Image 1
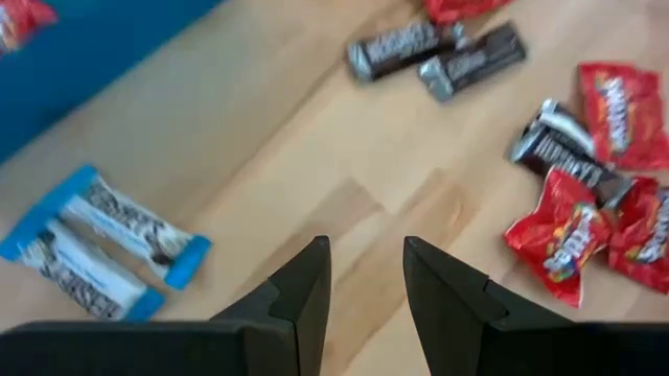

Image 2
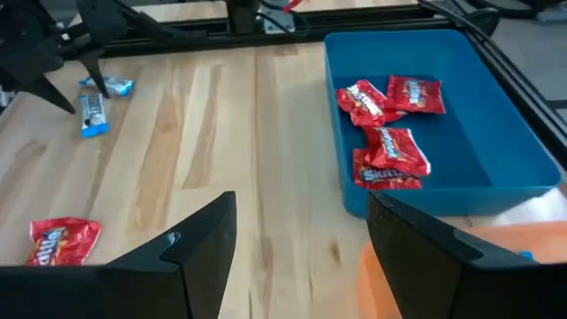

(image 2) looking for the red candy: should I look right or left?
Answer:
left
